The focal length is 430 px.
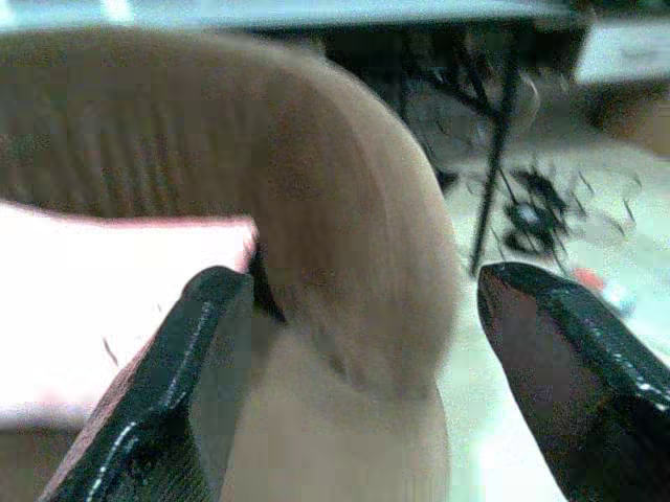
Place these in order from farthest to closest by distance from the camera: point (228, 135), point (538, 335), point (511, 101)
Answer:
point (511, 101)
point (228, 135)
point (538, 335)

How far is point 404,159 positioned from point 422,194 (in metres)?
0.04

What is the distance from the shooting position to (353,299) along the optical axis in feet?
1.45

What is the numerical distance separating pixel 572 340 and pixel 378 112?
18.03 inches

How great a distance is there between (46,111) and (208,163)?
21.6 centimetres

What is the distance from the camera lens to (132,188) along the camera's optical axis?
0.57 metres

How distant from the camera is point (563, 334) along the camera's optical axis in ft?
0.23

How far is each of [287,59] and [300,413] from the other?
1.450 ft

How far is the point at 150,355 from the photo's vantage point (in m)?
0.07

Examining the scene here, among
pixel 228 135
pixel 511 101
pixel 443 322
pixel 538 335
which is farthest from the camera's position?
pixel 511 101

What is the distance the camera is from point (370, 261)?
0.42 meters

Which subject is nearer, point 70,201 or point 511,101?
point 70,201

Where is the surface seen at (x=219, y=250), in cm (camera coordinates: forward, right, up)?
(51.3, -13.9, -0.4)

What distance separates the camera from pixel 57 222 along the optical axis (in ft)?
1.71

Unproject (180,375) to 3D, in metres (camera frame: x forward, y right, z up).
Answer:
(0.061, -0.022, -0.019)

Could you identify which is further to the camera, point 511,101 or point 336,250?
point 511,101

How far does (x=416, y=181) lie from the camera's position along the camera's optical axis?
0.44 m

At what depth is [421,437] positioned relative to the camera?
0.48m

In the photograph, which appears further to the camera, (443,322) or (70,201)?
(70,201)

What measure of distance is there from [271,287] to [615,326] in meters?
0.51

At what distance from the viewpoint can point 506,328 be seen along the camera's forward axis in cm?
9.0

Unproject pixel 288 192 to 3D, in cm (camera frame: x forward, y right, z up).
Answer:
(50.3, -5.4, 6.5)

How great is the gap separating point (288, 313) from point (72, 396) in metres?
0.25
